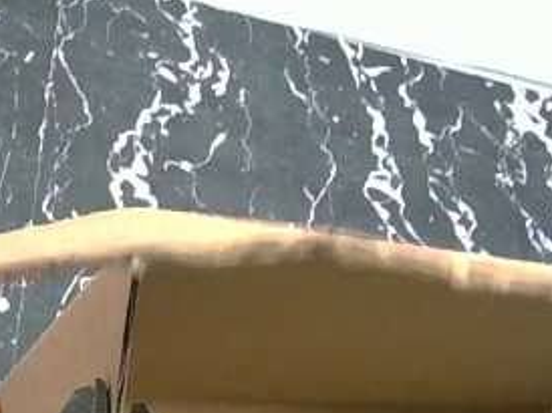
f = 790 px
Looking at the point at (13, 71) and the point at (422, 93), the one further back is the point at (422, 93).
Out of the point at (546, 41) and the point at (281, 81), closest to the camera is the point at (281, 81).
The point at (369, 218) appears at a camera distance of 477 mm.
The image puts the point at (186, 156) at a depth of 447 mm.
The z-distance from the camera to the point at (299, 119) is 506 mm.
The point at (13, 71) and the point at (546, 41) sit about 401 mm from each other.
